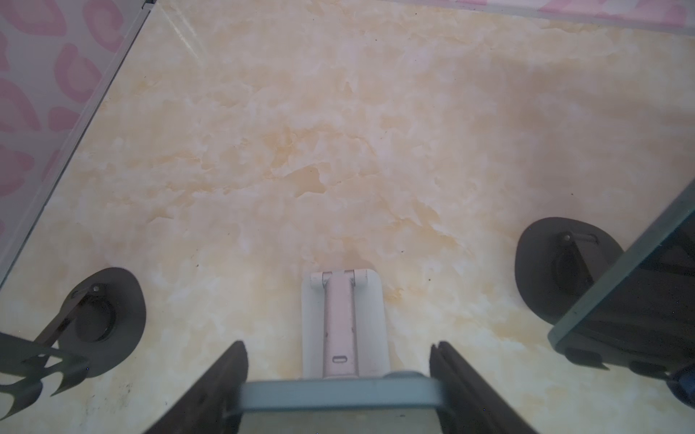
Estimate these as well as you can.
whats the distance gripper tips -> the white folding stand at (340, 319)
(in centimetres) Use a full sentence.
From the fingertips, the distance to the white folding stand at (340, 319) comes to 6.8 cm.
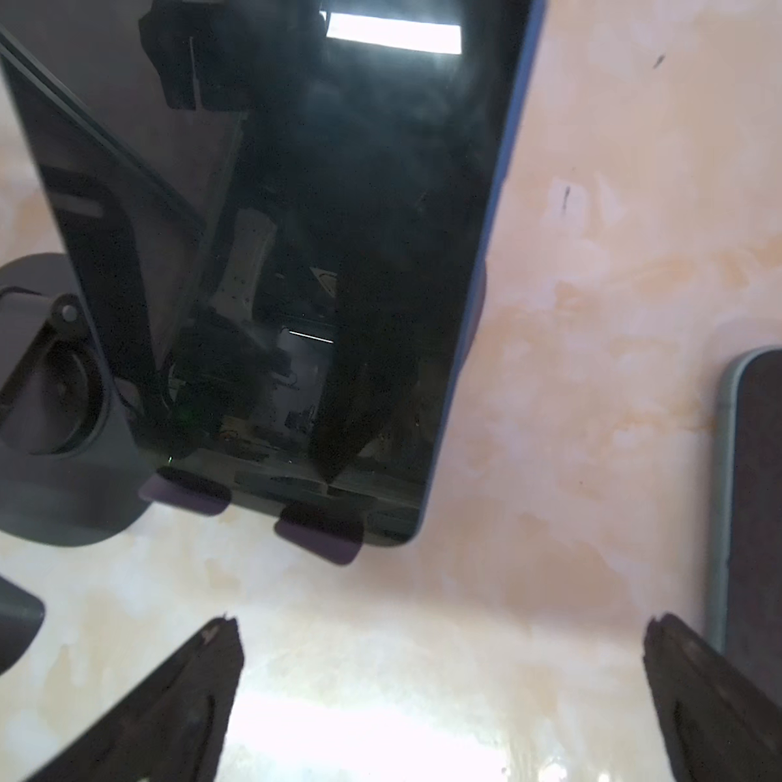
whats the distance gripper tips -> the purple phone stand at (320, 537)
(in centimetres) Use a full sentence.
From the fingertips, the distance to the purple phone stand at (320, 537) comes to 3.5 cm.
